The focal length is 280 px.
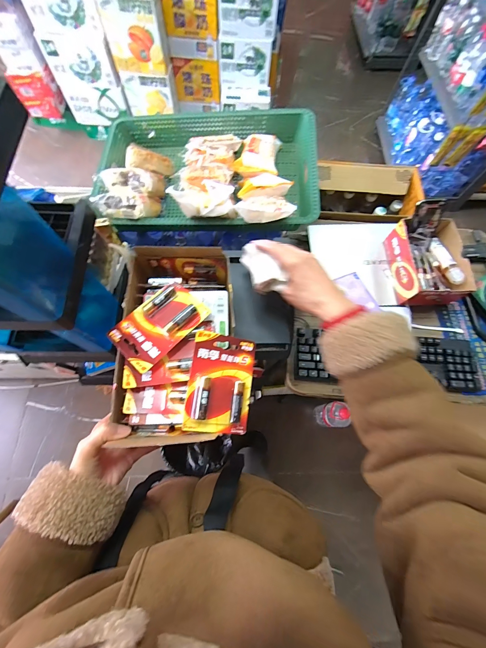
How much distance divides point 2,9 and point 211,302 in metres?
1.744

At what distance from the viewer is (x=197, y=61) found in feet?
4.641

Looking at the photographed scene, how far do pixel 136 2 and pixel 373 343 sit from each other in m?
1.644

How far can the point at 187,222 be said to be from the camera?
0.658 metres

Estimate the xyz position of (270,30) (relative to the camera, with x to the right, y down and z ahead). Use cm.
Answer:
(12.3, -133.4, 127.2)

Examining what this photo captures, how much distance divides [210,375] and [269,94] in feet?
5.655

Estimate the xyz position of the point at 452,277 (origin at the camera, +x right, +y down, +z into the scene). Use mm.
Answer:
(494, -110, 661)

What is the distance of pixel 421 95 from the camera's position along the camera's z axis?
1.517 metres

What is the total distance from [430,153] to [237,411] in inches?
66.52

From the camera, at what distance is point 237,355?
36.2 cm

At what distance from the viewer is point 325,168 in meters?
0.830

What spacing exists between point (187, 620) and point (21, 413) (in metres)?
1.401

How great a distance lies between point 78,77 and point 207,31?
0.664 meters

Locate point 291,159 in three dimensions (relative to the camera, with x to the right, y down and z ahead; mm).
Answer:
(133, -451, 768)

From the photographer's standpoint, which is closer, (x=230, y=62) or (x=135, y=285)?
(x=135, y=285)

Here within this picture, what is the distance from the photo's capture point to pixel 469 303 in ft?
2.309

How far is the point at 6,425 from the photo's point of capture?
47.97 inches

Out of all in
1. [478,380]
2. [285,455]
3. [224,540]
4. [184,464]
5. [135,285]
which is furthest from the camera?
[285,455]

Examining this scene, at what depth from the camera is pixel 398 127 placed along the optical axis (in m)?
1.612

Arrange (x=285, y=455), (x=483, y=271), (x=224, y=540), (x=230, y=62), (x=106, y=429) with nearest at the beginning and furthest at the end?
(x=224, y=540)
(x=106, y=429)
(x=483, y=271)
(x=285, y=455)
(x=230, y=62)

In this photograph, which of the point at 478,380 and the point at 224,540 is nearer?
the point at 224,540

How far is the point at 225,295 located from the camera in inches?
15.55

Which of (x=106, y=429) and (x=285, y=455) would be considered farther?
(x=285, y=455)
